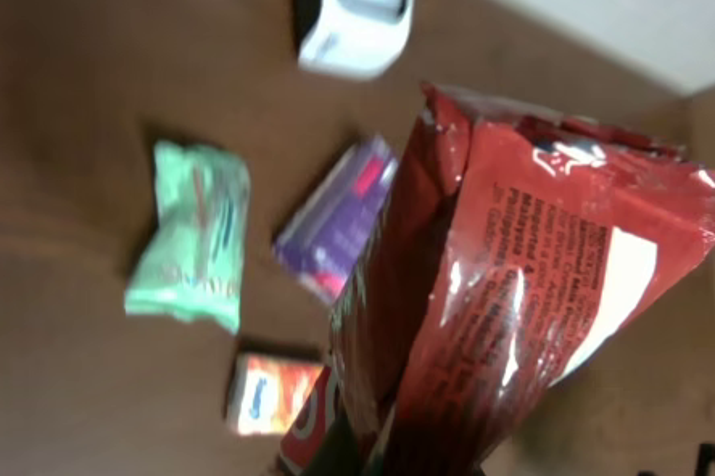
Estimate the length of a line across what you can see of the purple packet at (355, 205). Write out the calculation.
Physical size ~ 12.6 cm
Opposite edges: (298, 278), (394, 157)
Apparent size = sqrt((394 - 298)**2 + (278 - 157)**2) = 154 px
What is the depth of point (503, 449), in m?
0.55
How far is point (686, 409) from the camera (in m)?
0.80
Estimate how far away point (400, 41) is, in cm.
45.2
